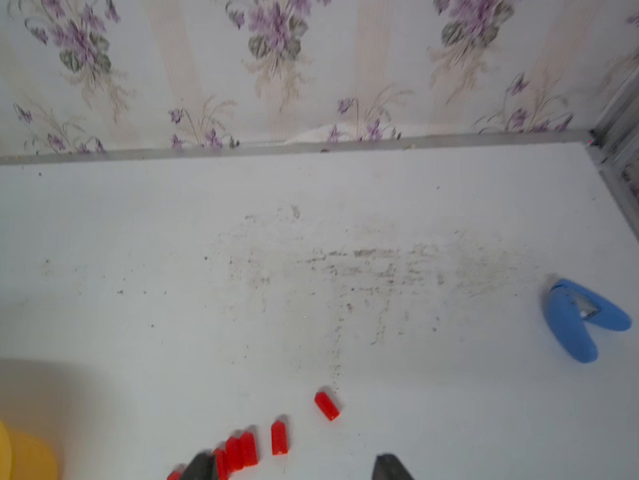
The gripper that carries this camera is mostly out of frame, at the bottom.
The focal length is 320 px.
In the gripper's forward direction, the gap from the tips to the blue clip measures 0.186 m.
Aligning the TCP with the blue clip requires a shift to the right.
